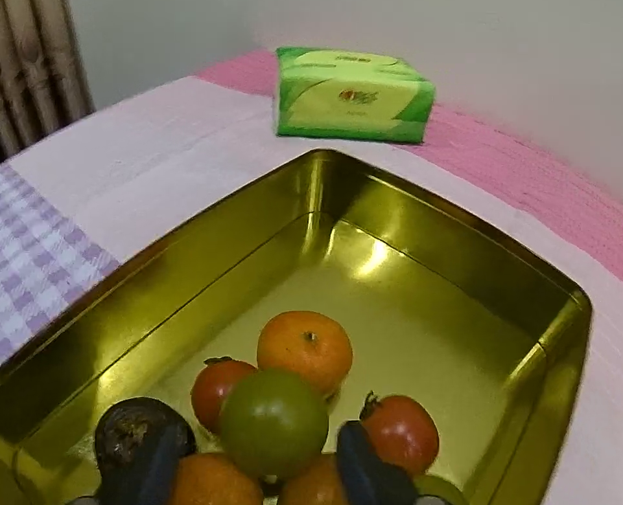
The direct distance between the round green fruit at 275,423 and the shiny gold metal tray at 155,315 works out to 9.6 cm.
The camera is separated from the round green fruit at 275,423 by 11.0 cm.
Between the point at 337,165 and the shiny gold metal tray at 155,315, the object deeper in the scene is the point at 337,165.
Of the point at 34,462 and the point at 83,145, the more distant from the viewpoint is the point at 83,145.
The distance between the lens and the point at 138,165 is 29.7 cm.
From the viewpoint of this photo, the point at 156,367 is 16.7 cm away.
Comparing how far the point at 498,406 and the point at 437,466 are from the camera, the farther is the point at 498,406.
